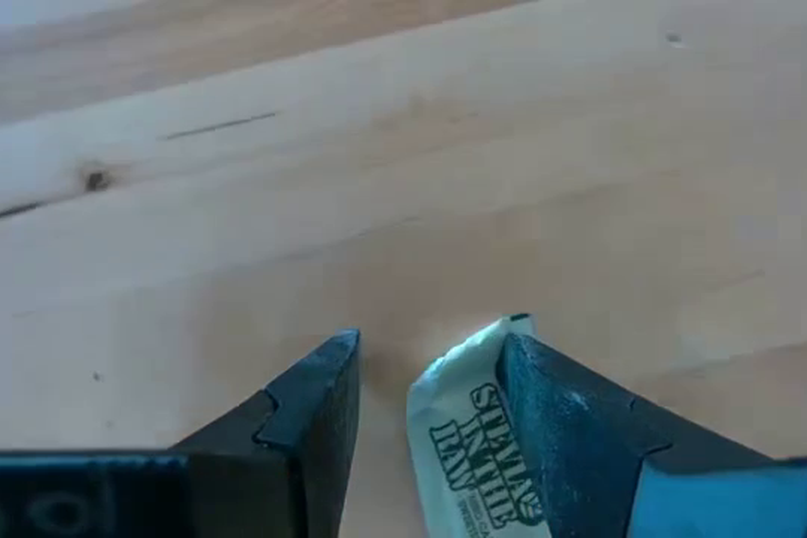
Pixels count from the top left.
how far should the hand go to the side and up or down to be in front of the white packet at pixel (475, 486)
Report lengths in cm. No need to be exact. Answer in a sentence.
Adjust 1 cm right and 2 cm down.
